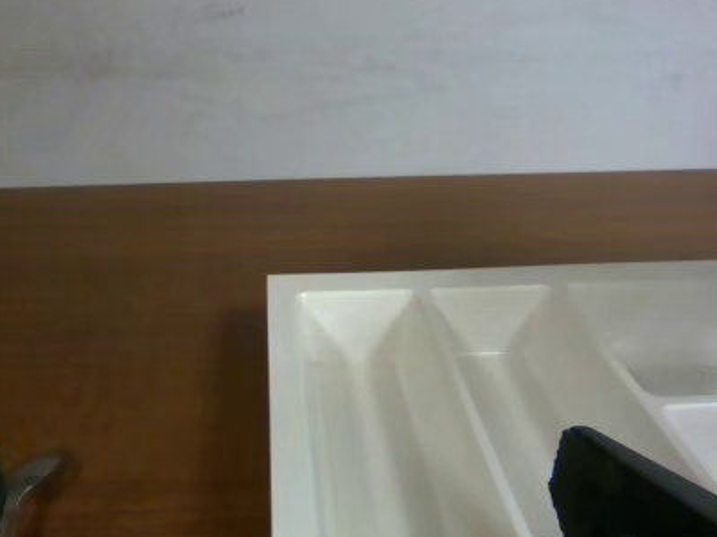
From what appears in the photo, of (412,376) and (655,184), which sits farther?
(655,184)

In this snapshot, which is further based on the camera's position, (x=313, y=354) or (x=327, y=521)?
(x=313, y=354)

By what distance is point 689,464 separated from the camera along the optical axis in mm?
259

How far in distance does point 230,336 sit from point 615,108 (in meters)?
0.47

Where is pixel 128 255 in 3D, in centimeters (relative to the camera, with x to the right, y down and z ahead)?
(-19.1, -1.0, 46.3)

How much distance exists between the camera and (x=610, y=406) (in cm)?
30.3

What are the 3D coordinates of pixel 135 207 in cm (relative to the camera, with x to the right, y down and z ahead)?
(-21.4, -5.9, 53.7)

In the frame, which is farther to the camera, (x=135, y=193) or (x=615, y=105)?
(x=615, y=105)

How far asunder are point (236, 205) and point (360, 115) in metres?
0.15

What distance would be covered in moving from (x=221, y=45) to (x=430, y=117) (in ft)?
0.71

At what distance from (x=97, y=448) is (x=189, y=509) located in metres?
0.07

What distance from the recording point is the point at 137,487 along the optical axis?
28.0cm

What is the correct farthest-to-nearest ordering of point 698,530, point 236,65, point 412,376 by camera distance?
point 236,65, point 412,376, point 698,530

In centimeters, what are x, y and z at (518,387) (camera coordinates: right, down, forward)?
(9.4, 7.1, 36.5)

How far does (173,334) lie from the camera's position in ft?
1.25

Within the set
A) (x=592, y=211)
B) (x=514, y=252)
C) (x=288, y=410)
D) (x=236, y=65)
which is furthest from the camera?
(x=592, y=211)

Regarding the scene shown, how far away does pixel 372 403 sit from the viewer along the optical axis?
345 mm

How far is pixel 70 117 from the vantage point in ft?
1.75

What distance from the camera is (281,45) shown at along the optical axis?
53.5cm

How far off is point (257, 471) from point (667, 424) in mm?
191

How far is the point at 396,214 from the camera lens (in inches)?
21.66

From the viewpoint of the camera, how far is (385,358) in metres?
0.36

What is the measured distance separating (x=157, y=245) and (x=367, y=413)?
248 mm
